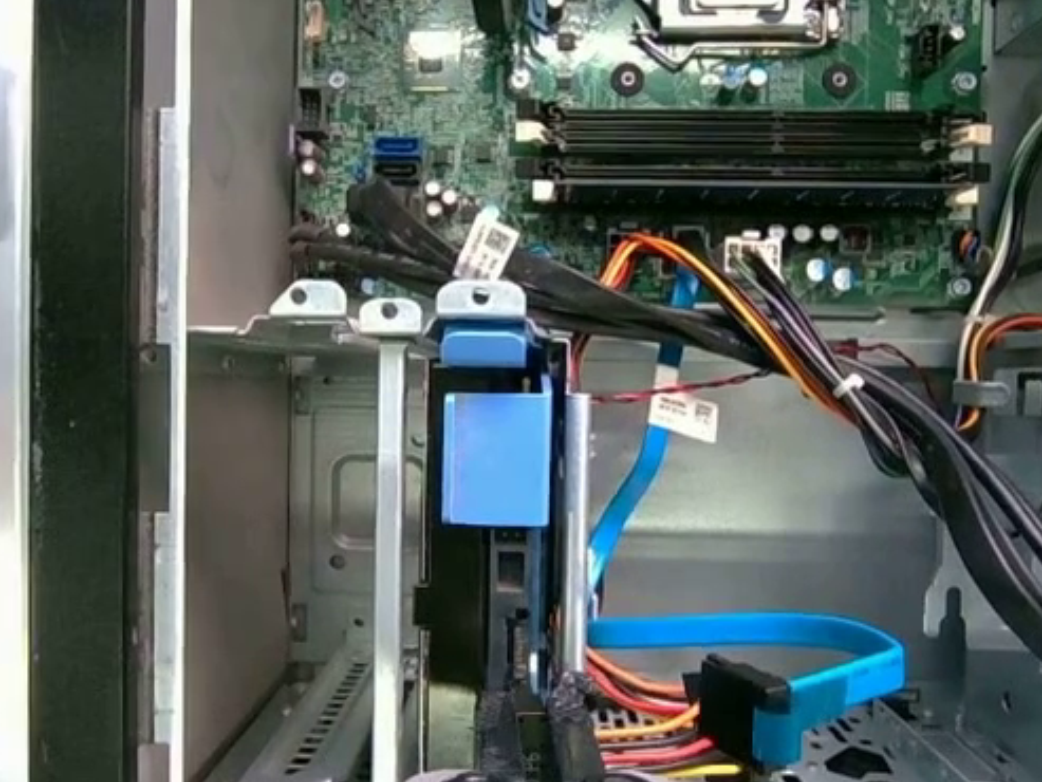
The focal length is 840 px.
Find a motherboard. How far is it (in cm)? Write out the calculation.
Pixel: (588, 64)
Endpoints: (299, 98), (979, 98)
Size in the image = 979 - 299 = 680 px
Actual size: about 24.1 cm
Depth = focal length * actual size / size in the image = 840 * 24.1 / 680 = 29.8 cm
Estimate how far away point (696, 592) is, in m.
0.320
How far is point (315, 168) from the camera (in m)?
0.299
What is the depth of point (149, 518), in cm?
15.7
